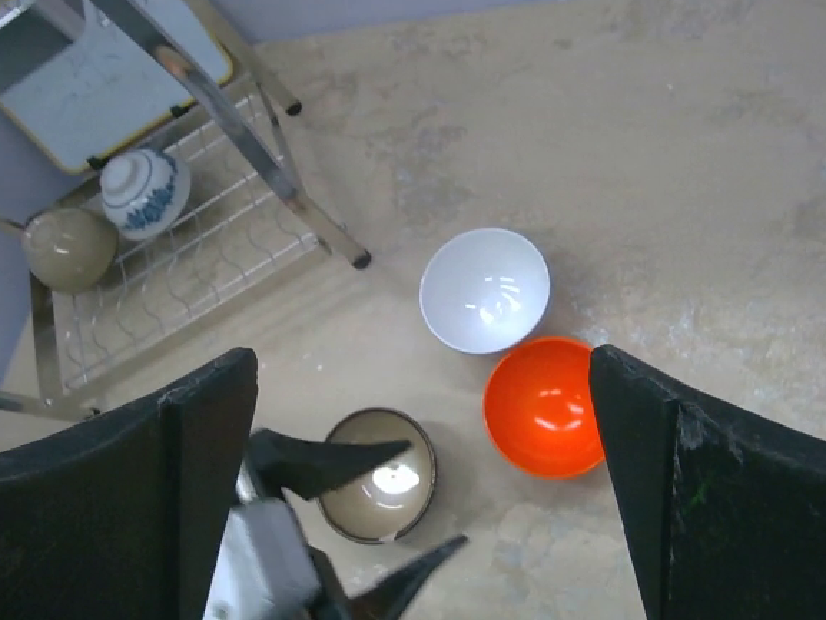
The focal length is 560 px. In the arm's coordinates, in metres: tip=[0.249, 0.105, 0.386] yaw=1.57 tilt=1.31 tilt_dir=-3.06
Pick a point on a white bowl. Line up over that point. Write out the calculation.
White bowl: pixel (484, 287)
Going straight down, the gripper lands at: (563, 475)
Gap right in the picture ≈ -0.059 m
Gap up in the picture ≈ 0.177 m
Picture right, in the arm's axes = (cos(yaw), sin(yaw)) = (cos(1.57), sin(1.57)) = (0.001, 1.000)
Picture up, in the arm's axes = (-sin(yaw), cos(yaw)) = (-1.000, 0.001)
Move = gap right · picture right + gap up · picture up = -0.059 · (0.001, 1.000) + 0.177 · (-1.000, 0.001) = (-0.177, -0.059) m
New position = tip + move = (0.249, 0.105) + (-0.177, -0.059) = (0.072, 0.046) m
Length of the move = √((-0.177)² + (-0.059)²) = 0.187 m
Lined up to begin with (within 0.02 m)? 0.187 ≥ 0.02, so no
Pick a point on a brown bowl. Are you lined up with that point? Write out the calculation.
Brown bowl: pixel (380, 506)
Going straight down, the gripper lands at: (563, 475)
Gap right in the picture ≈ -0.174 m
Gap up in the picture ≈ -0.015 m
Picture right, in the arm's axes = (cos(yaw), sin(yaw)) = (cos(1.57), sin(1.57)) = (0.001, 1.000)
Picture up, in the arm's axes = (-sin(yaw), cos(yaw)) = (-1.000, 0.001)
Move = gap right · picture right + gap up · picture up = -0.174 · (0.001, 1.000) + (-0.015) · (-1.000, 0.001) = (0.015, -0.174) m
New position = tip + move = (0.249, 0.105) + (0.015, -0.174) = (0.264, -0.069) m
Length of the move = √(0.015² + (-0.174)²) = 0.175 m
Lined up (within 0.02 m)? 0.175 ≥ 0.02, so no
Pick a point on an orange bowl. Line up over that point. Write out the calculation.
Orange bowl: pixel (538, 413)
Going straight down, the gripper lands at: (563, 475)
Gap right in the picture ≈ -0.019 m
Gap up in the picture ≈ 0.056 m
Picture right, in the arm's axes = (cos(yaw), sin(yaw)) = (cos(1.57), sin(1.57)) = (0.001, 1.000)
Picture up, in the arm's axes = (-sin(yaw), cos(yaw)) = (-1.000, 0.001)
Move = gap right · picture right + gap up · picture up = -0.019 · (0.001, 1.000) + 0.056 · (-1.000, 0.001) = (-0.056, -0.019) m
New position = tip + move = (0.249, 0.105) + (-0.056, -0.019) = (0.193, 0.086) m
Length of the move = √((-0.056)² + (-0.019)²) = 0.059 m
Lined up to begin with (within 0.02 m)? 0.059 ≥ 0.02, so no
